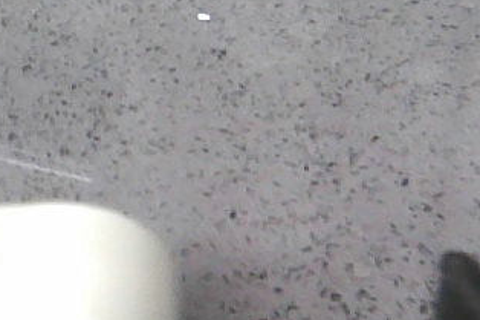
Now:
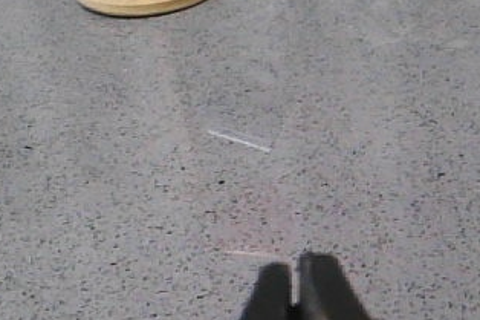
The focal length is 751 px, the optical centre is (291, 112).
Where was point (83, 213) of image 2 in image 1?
out of view
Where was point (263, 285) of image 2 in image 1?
on the gripper
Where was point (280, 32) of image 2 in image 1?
[57, 27]
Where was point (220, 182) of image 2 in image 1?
out of view
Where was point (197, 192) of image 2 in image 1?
out of view
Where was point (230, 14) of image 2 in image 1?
out of view
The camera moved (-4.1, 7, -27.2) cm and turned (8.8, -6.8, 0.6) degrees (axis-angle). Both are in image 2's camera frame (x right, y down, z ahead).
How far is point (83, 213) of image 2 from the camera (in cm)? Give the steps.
In image 1: out of view, so can't triangulate
Estimated depth ≈ 38.2 cm
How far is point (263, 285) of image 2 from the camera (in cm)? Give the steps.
In image 1: it moves with the camera, so can't triangulate
Estimated depth ≈ 10.4 cm
